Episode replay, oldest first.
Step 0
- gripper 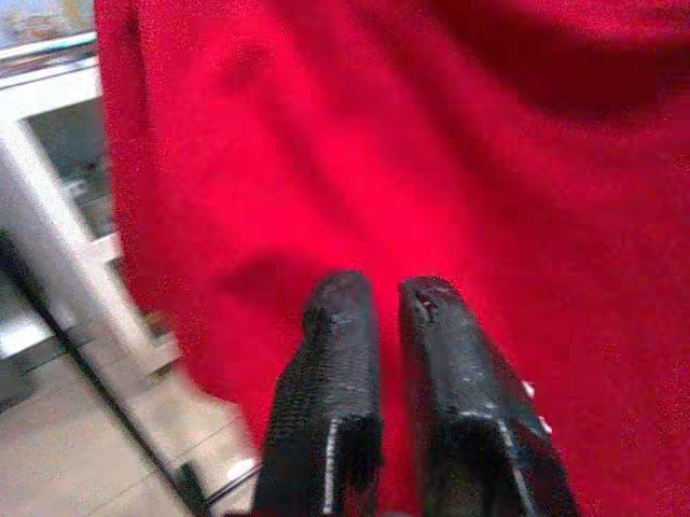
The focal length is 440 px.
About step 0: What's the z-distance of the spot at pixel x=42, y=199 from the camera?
Approx. 90.9 cm
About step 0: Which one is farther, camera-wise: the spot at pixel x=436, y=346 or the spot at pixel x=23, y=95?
The spot at pixel x=23, y=95
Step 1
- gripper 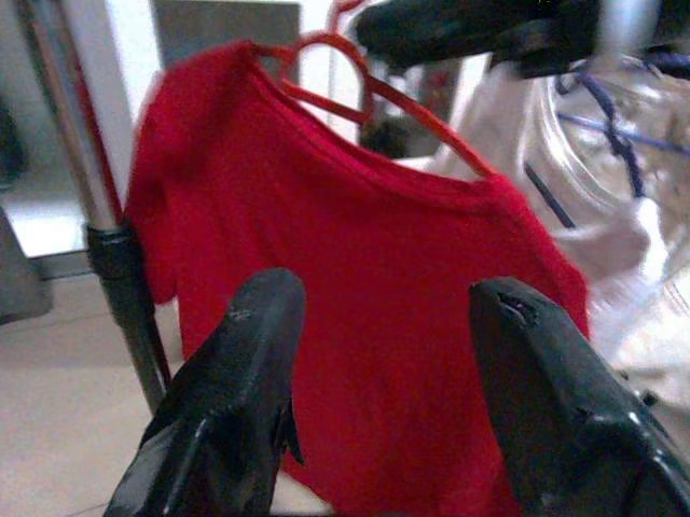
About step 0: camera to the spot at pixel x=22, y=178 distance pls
Approx. 89.4 cm
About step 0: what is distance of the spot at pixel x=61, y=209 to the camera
Approx. 93.0 cm
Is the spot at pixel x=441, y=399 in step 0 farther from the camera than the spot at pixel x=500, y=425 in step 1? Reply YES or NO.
NO
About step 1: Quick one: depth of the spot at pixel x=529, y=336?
Approx. 7.0 cm
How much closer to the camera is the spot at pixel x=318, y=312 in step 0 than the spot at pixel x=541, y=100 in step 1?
30.6 cm
